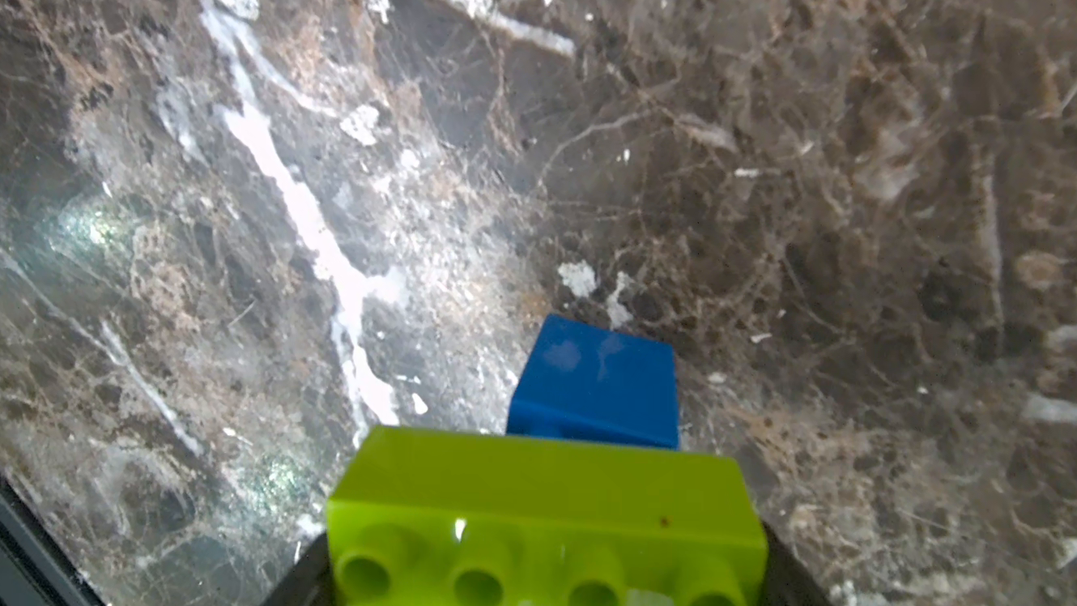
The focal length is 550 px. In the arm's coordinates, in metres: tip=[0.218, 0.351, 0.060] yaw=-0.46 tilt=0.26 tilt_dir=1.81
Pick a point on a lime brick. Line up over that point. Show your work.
Lime brick: at (552, 568)
Going straight down, the gripper lands at: (545, 557)
Offset right in the image: about 0.004 m
Offset up in the image: about 0.012 m (measured parallel to the ground, though from here the point appears below the landing spot)
Image right, in the arm's axes = (cos(yaw), sin(yaw)) = (cos(-0.46), sin(-0.46)) = (0.896, -0.444)
Image up, in the arm's axes = (-sin(yaw), cos(yaw)) = (0.444, 0.896)
Move = offset right * image right + offset up * image up = 0.004 * (0.896, -0.444) + 0.012 * (0.444, 0.896) = (0.009, 0.009) m
New position = tip + move = (0.218, 0.351) + (0.009, 0.009) = (0.227, 0.360) m
Distance to move = sqrt(0.009^2 + 0.009^2) = 0.013 m
Already lined up (within 0.02 m)? 0.013 < 0.02, so yes
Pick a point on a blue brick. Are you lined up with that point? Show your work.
Blue brick: at (595, 389)
Going straight down, the gripper lands at: (545, 557)
Offset right in the image: about 0.007 m
Offset up in the image: about 0.020 m
Image right, in the arm's axes = (cos(yaw), sin(yaw)) = (cos(-0.46), sin(-0.46)) = (0.896, -0.444)
Image up, in the arm's axes = (-sin(yaw), cos(yaw)) = (0.444, 0.896)
Move = offset right * image right + offset up * image up = 0.007 * (0.896, -0.444) + 0.020 * (0.444, 0.896) = (0.015, 0.015) m
New position = tip + move = (0.218, 0.351) + (0.015, 0.015) = (0.233, 0.366) m
Distance to move = sqrt(0.015^2 + 0.015^2) = 0.021 m
Lined up (within 0.02 m)? 0.021 >= 0.02, so no
